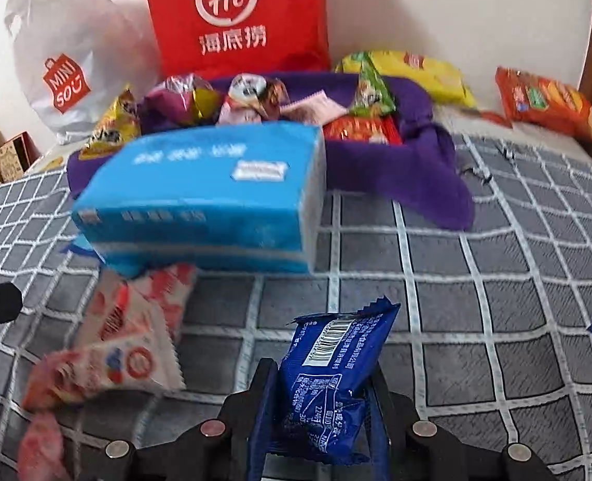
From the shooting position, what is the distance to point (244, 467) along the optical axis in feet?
0.194

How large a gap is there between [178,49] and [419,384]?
474 mm

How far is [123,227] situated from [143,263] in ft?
0.116

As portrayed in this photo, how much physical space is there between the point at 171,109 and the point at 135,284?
8.26 inches

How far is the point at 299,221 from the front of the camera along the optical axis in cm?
14.7

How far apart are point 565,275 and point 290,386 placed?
196 millimetres

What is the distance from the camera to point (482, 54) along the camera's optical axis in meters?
0.392

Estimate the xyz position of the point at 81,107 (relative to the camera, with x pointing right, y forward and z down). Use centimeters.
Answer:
(-33.5, 38.8, -22.2)

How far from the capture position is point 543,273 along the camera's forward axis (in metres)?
0.161

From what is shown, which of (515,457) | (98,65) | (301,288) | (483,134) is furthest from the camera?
(98,65)

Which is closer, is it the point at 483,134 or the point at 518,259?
the point at 518,259

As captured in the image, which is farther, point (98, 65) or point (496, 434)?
point (98, 65)

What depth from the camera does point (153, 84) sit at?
418mm

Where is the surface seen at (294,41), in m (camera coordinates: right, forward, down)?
(-0.007, 0.343, -0.250)

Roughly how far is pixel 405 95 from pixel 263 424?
1.090 ft

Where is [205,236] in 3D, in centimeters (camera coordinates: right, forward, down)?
(-4.8, 16.7, -0.3)

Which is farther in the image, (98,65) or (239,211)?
(98,65)

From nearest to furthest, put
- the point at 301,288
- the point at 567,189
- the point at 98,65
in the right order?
the point at 301,288, the point at 567,189, the point at 98,65

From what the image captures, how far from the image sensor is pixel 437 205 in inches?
8.02

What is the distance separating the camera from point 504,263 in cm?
17.0

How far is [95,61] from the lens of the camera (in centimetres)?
33.8

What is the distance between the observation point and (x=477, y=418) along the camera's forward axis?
0.111m

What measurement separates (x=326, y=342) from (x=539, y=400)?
0.380 feet
